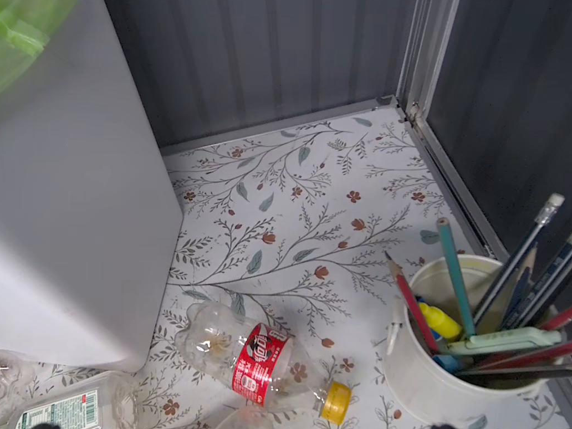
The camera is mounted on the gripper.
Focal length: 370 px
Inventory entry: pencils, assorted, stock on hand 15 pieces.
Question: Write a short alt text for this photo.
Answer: Empty bottles and a holder full of pencils and pens sit on a flower-patterned surface.

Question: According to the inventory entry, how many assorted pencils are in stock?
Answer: The entry lists 15 pieces in stock.

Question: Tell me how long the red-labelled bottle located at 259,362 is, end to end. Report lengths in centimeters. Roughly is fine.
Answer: 16

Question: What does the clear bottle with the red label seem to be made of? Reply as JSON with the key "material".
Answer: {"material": "plastic"}

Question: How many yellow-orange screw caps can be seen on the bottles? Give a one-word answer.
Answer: One

